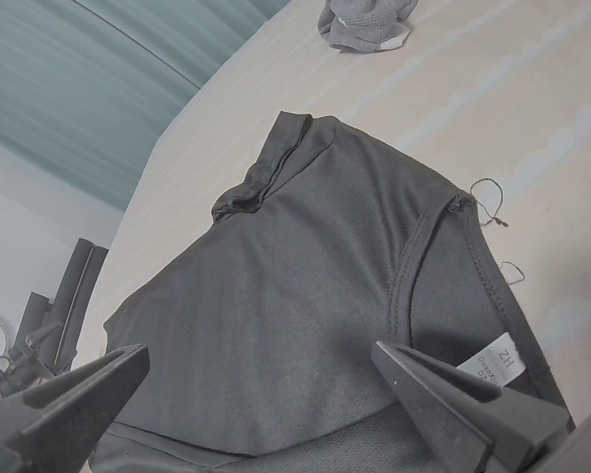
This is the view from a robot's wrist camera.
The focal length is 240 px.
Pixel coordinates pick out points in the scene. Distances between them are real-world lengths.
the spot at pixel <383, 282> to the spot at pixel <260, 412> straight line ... 11.9 centimeters.
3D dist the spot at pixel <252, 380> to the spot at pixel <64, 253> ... 249.8 centimeters.
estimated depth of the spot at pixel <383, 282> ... 13.9 centimeters.
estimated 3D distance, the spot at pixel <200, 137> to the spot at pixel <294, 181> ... 45.4 centimeters.
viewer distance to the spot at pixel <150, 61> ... 109.9 centimeters.
